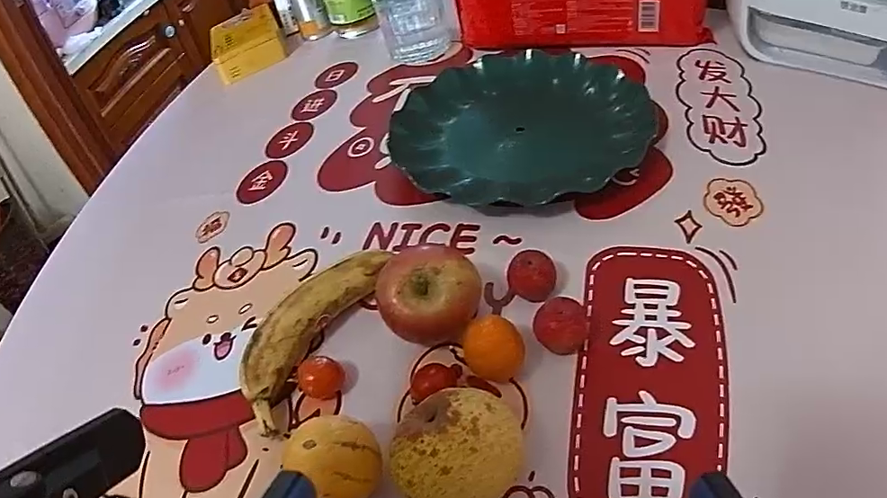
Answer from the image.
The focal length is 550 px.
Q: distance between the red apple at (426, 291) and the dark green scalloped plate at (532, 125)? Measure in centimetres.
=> approx 22.3 cm
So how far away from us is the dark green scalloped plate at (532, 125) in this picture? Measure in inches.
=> Around 18.2 in.
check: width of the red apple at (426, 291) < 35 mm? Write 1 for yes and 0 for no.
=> 0
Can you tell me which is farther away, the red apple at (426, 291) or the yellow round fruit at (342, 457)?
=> The red apple is the more distant one.
